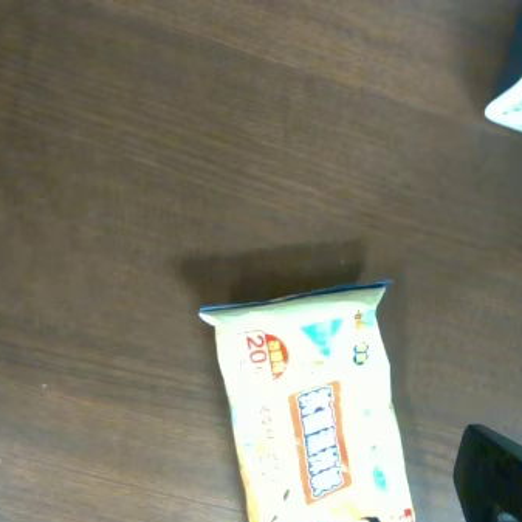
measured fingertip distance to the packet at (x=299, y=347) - 10 inches
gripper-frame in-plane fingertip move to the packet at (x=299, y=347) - 2 inches right, then 5 inches down
